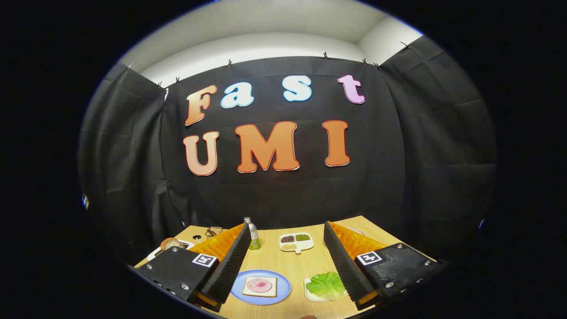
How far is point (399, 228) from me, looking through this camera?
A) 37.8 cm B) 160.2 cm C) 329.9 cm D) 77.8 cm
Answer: D)
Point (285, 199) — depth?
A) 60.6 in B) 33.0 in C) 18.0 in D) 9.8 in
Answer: B)
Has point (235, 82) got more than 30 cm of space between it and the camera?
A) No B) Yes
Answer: B)
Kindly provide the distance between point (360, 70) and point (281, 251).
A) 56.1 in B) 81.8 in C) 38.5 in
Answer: A)
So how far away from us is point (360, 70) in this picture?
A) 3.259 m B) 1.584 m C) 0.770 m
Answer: C)
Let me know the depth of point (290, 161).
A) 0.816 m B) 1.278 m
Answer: A)
